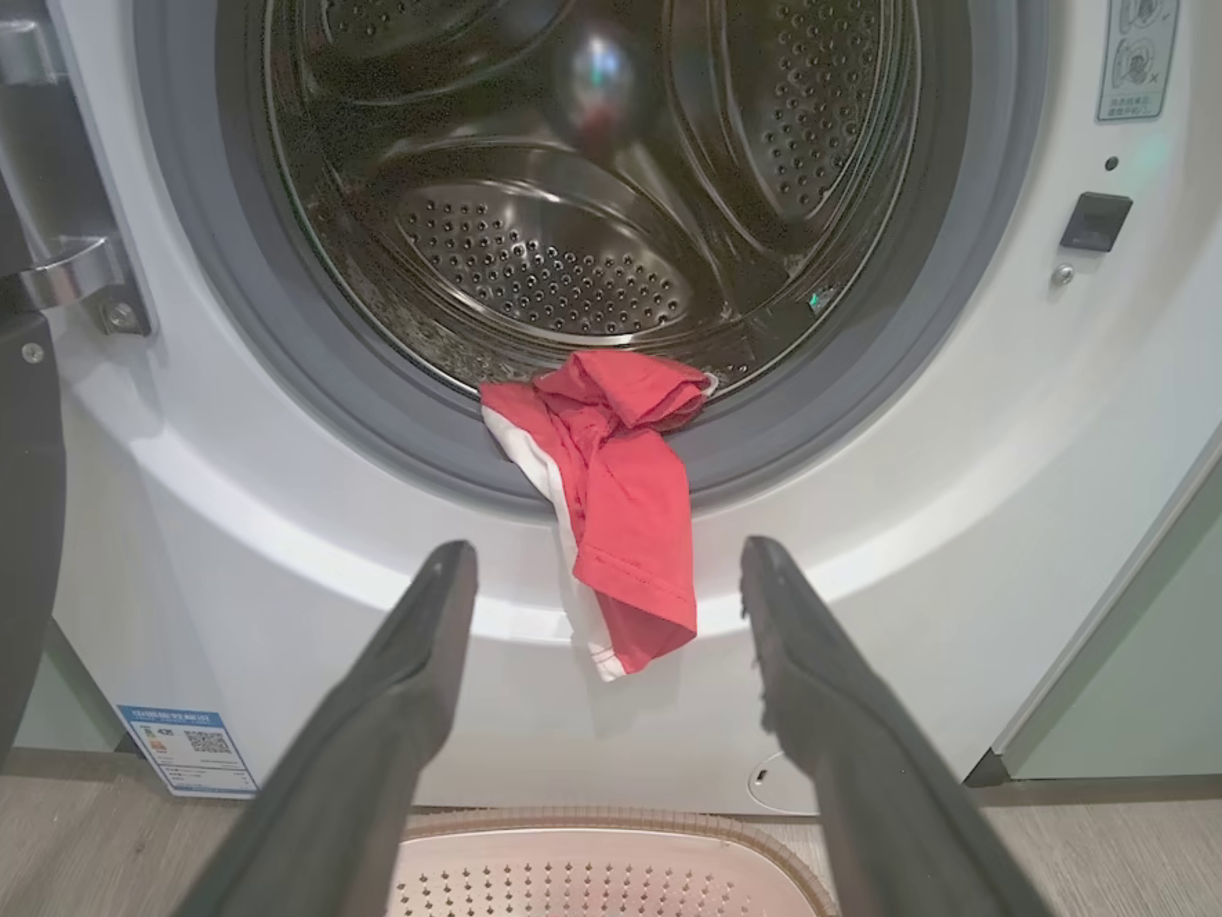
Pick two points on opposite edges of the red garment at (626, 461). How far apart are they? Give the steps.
Physical size: about 15.4 cm
Edges: (578, 352), (696, 620)
Size in pixels = sqrt((696 - 578)^2 + (620 - 352)^2) = 293 px
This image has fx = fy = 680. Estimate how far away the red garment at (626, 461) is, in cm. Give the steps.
Depth = focal length * physical size / size in pixels = 680 * 15.4 / 293 = 35.7 cm
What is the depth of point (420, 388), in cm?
37.9
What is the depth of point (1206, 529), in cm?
36.2
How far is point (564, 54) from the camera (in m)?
0.558
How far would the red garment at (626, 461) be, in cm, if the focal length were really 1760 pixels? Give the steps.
Depth = focal length * physical size / size in pixels = 1760 * 15.4 / 293 = 92.5 cm
